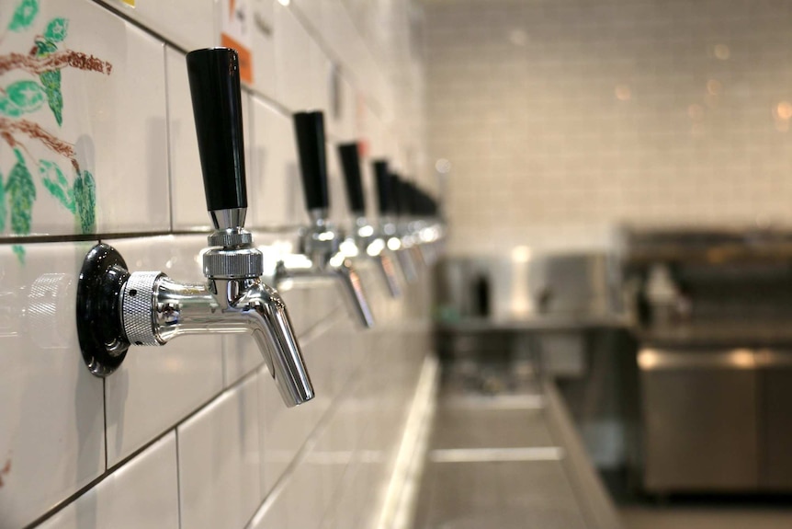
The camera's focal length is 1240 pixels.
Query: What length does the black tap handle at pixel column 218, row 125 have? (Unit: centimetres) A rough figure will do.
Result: 8 cm
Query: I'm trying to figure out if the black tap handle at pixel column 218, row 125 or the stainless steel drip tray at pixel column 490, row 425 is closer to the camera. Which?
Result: The black tap handle
